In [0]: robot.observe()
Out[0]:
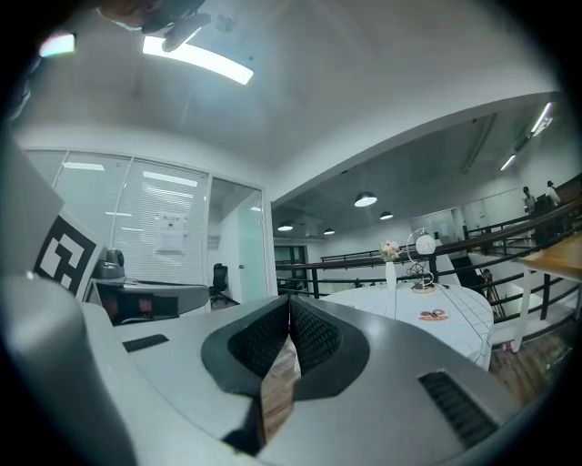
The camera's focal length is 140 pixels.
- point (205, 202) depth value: 1.62m.
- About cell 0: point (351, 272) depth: 5.32m.
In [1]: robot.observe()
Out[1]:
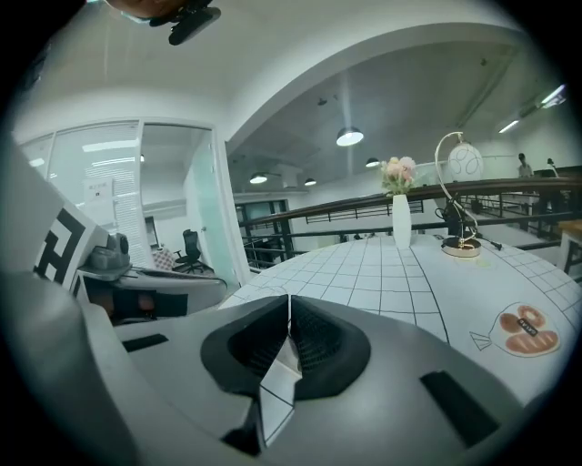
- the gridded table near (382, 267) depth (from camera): 0.36m.
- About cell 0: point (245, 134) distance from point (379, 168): 3.21m.
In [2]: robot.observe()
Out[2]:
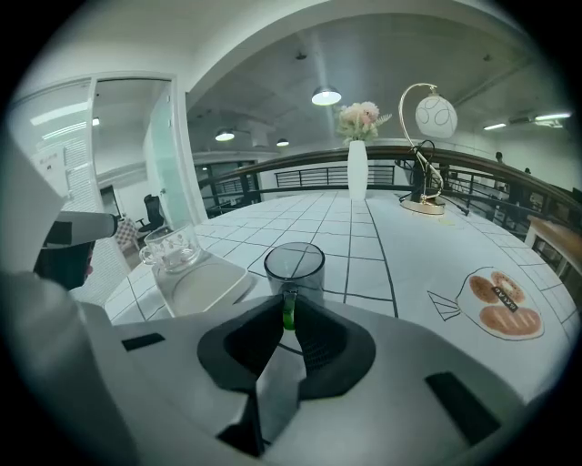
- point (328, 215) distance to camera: 0.35m.
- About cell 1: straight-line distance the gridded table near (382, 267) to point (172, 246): 4.52m.
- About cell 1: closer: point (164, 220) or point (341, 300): Point (341, 300).
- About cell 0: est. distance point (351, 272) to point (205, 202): 5.60m.
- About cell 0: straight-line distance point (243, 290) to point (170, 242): 1.73m.
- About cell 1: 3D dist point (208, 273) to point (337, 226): 4.61m.
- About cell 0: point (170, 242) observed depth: 1.26m.
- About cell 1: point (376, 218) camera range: 4.38m.
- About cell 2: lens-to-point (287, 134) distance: 4.56m.
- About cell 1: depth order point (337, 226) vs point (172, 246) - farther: Point (337, 226).
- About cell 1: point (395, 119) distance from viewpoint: 2.42m.
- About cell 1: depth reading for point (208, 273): 2.93m.
